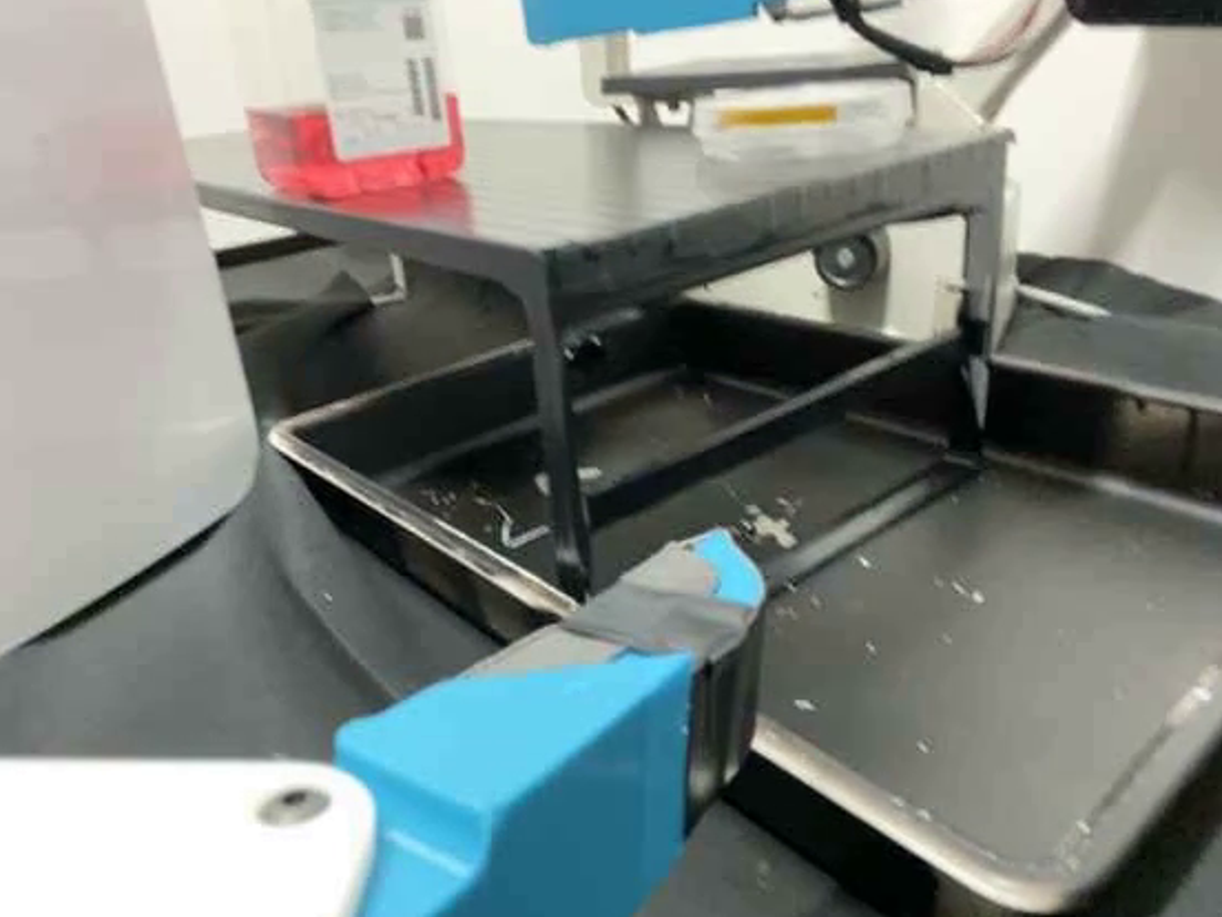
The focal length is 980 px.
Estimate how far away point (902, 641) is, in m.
0.351
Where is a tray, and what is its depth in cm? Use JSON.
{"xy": [1019, 641], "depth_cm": 34.6}
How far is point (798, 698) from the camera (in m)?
0.328
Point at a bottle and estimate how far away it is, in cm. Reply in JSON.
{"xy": [328, 7], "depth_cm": 37.2}
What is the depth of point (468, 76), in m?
1.071
